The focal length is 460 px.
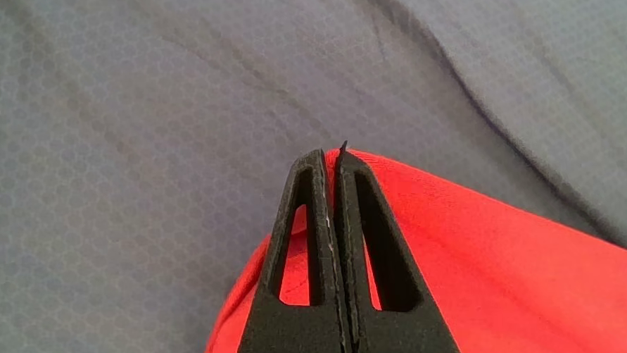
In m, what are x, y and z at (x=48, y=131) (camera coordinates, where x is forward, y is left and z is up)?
(0.229, 0.137, 0.023)

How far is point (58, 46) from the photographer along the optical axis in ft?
0.79

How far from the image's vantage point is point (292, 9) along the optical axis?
285 mm

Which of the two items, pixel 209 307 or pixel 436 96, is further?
pixel 436 96

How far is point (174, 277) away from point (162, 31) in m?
0.14

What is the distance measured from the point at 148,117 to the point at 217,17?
0.246 feet

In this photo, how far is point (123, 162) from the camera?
23.6 centimetres

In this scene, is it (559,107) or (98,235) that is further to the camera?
(559,107)

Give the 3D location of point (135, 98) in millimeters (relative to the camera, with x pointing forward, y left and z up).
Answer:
(245, 98, 43)

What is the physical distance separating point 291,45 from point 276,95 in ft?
0.11

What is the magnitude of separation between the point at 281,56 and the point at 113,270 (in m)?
0.15

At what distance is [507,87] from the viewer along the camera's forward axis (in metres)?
0.32

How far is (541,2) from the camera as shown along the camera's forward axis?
33.7 cm

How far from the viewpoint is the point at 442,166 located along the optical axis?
29.7 centimetres

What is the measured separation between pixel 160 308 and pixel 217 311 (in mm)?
29

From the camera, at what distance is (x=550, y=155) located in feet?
1.05

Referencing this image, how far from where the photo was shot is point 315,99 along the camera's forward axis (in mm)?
278

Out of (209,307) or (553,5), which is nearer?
(209,307)

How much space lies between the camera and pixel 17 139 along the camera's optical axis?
22.4 cm

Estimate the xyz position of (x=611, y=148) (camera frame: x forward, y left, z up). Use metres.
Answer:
(0.336, -0.213, 0.020)

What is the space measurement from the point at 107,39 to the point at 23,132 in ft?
0.22
